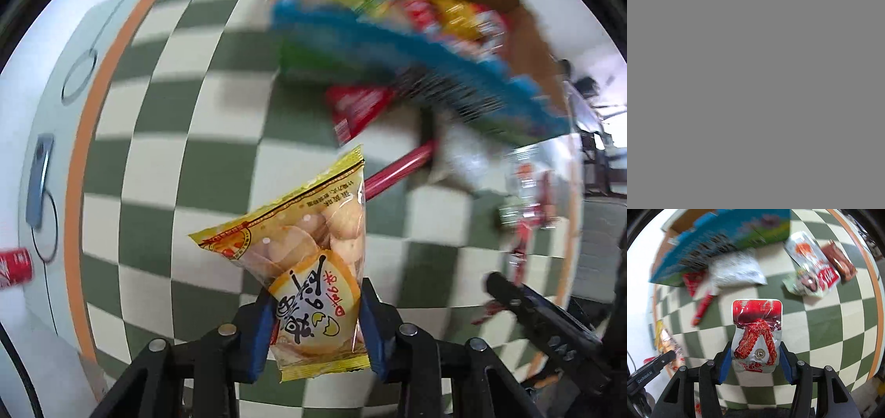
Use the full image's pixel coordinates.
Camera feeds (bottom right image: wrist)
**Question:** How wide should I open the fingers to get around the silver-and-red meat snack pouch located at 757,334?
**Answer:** 5.3 centimeters

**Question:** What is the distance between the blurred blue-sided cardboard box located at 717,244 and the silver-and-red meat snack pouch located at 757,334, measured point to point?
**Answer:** 15.6 centimeters

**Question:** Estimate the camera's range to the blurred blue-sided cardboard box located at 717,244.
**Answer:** 12.2 centimeters

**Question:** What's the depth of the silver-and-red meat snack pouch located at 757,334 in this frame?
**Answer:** 10.5 centimeters

